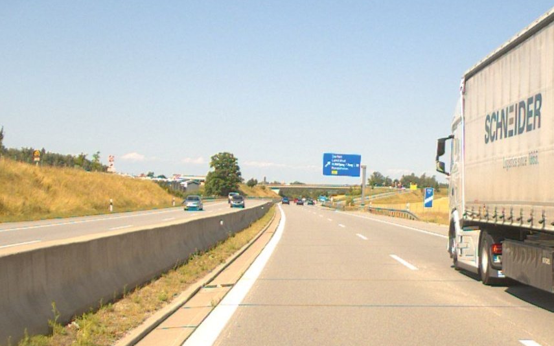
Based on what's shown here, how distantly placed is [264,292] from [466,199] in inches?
247

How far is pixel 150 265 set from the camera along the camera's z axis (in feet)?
61.2

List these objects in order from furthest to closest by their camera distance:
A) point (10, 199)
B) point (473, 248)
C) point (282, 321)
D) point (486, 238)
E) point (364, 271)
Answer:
point (10, 199), point (364, 271), point (473, 248), point (486, 238), point (282, 321)

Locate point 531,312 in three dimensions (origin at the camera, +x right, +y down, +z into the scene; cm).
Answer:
(354, 185, 1433)

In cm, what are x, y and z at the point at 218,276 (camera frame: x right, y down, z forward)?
(-119, 201, 2140)

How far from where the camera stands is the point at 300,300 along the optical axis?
15832 mm

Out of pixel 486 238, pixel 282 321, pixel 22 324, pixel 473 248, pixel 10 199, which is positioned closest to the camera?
pixel 22 324

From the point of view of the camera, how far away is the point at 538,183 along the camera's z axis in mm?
15083

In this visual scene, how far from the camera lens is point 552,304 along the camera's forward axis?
1532 cm

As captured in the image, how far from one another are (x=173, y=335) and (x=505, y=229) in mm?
7863

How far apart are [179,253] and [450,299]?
819cm

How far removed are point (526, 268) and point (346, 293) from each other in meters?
3.00

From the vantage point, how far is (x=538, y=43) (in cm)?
1514

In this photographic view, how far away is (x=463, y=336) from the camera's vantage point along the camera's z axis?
1165 cm

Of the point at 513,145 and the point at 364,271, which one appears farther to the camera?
the point at 364,271

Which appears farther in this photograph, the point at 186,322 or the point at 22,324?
the point at 186,322

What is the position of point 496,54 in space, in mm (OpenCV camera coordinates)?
(3871, -1992, 18258)

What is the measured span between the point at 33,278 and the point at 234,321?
9.50 ft

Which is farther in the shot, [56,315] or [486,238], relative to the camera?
[486,238]

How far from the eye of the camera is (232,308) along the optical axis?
579 inches

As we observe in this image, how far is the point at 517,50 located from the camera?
54.3 ft

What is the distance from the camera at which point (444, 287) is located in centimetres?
1822

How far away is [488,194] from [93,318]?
28.9ft
